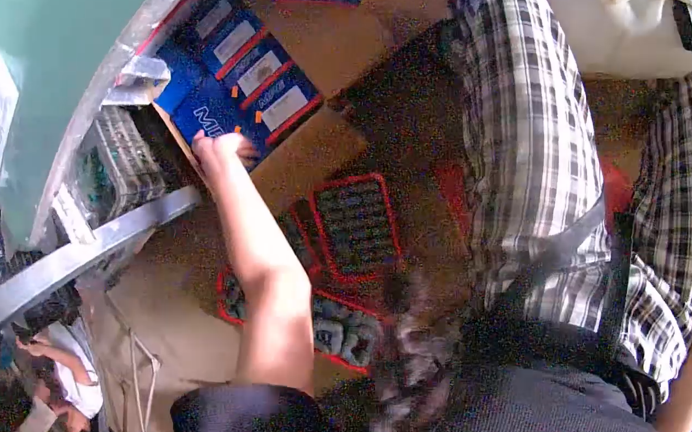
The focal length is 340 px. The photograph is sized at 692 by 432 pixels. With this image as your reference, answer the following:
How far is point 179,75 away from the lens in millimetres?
622

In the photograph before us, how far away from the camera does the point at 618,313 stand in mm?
228

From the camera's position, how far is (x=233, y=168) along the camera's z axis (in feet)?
1.410

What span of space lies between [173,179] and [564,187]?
78.3 centimetres

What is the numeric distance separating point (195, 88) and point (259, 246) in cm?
46.4

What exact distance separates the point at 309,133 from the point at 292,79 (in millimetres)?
109

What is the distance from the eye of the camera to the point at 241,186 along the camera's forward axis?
0.412 meters

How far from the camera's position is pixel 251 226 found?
367mm

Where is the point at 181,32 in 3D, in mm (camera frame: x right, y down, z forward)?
(-364, -404, 593)

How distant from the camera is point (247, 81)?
1.937 feet

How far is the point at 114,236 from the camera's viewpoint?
446 millimetres

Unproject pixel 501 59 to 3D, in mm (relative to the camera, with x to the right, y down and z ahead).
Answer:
(153, -164, 292)

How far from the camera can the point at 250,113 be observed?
610 mm

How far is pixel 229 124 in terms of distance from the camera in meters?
0.620

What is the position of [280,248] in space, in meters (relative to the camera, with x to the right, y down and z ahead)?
(-0.071, 0.034, 0.364)
